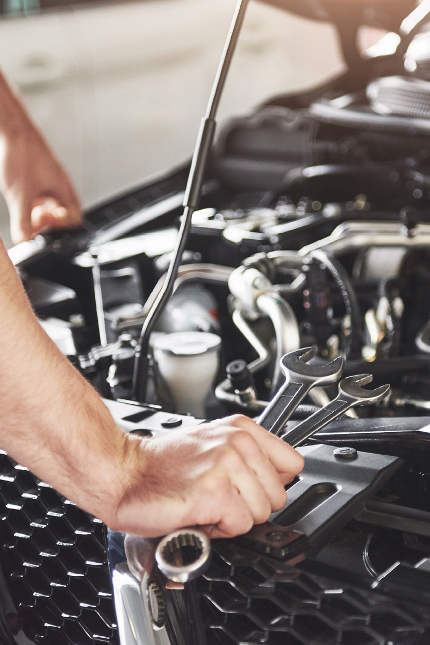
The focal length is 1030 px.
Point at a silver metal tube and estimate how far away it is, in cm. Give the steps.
Location: (281, 328)
Edges: (274, 293), (278, 387)
Apparent size = √((278 - 274)² + (387 - 293)²) = 94 px
True size ≈ 10.4 cm
Depth = focal length × true size / apparent size = 1030 × 10.4 / 94 = 114.0 cm
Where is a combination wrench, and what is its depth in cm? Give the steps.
Location: (269, 422)
Edges: (167, 577), (314, 349)
Apparent size = √((314 - 167)² + (577 - 349)²) = 271 px
True size ≈ 24.0 cm
Depth = focal length × true size / apparent size = 1030 × 24.0 / 271 = 91.2 cm
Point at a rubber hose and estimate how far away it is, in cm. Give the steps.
Location: (346, 299)
Edges: (320, 249), (358, 355)
Apparent size = √((358 - 320)² + (355 - 249)²) = 113 px
True size ≈ 12.8 cm
Depth = focal length × true size / apparent size = 1030 × 12.8 / 113 = 116.7 cm
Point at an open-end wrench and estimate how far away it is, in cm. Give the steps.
Location: (337, 406)
Edges: (284, 439), (388, 386)
Apparent size = √((388 - 284)² + (439 - 386)²) = 117 px
True size ≈ 10.3 cm
Depth = focal length × true size / apparent size = 1030 × 10.3 / 117 = 90.7 cm
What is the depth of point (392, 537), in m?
0.893
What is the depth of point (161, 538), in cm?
80.9
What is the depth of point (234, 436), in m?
0.810
